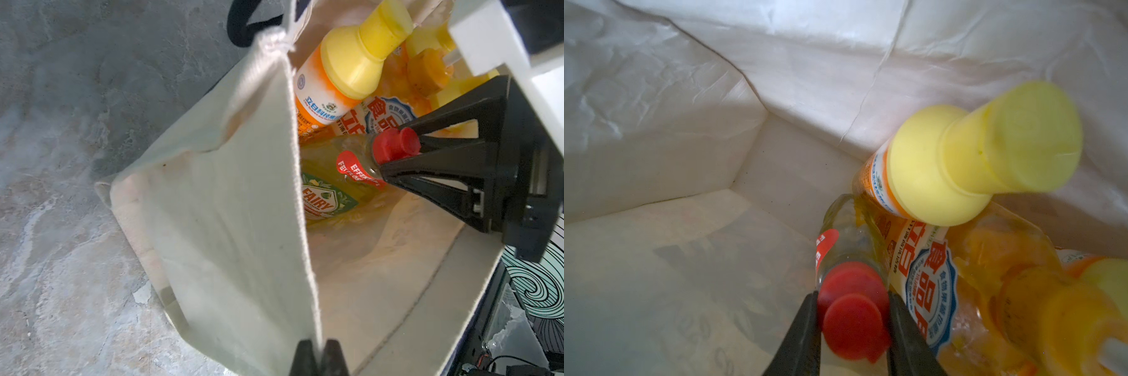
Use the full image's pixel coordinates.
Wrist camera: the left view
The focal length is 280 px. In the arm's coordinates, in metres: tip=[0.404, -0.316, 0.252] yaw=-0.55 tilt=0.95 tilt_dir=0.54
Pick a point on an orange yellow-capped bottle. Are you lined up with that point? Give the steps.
Orange yellow-capped bottle: pixel (337, 80)
Where the gripper would land if lowered vertically: (189, 313)
Error right in the image ≈ 0.054 m
Error up in the image ≈ 0.163 m
Image right, in the arm's axes = (cos(yaw), sin(yaw)) = (cos(-0.55), sin(-0.55)) = (0.853, -0.523)
Image up, in the arm's axes = (-sin(yaw), cos(yaw)) = (0.523, 0.853)
Move = error right · image right + error up · image up = 0.054 · (0.853, -0.523) + 0.163 · (0.523, 0.853) = (0.131, 0.111) m
Goal = tip + move = (0.404, -0.316) + (0.131, 0.111) = (0.535, -0.205) m
Length of the move = √(0.131² + 0.111²) = 0.172 m
Lined up (within 0.02 m)? 0.172 ≥ 0.02, so no
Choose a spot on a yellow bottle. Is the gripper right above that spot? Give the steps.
Yellow bottle: pixel (332, 192)
Where the gripper would land if lowered vertically: (189, 313)
Error right in the image ≈ 0.091 m
Error up in the image ≈ 0.102 m
Image right, in the arm's axes = (cos(yaw), sin(yaw)) = (cos(-0.55), sin(-0.55)) = (0.853, -0.523)
Image up, in the arm's axes = (-sin(yaw), cos(yaw)) = (0.523, 0.853)
Move = error right · image right + error up · image up = 0.091 · (0.853, -0.523) + 0.102 · (0.523, 0.853) = (0.131, 0.039) m
Goal = tip + move = (0.404, -0.316) + (0.131, 0.039) = (0.535, -0.277) m
Length of the move = √(0.131² + 0.039²) = 0.137 m
Lined up (within 0.02 m)? 0.137 ≥ 0.02, so no
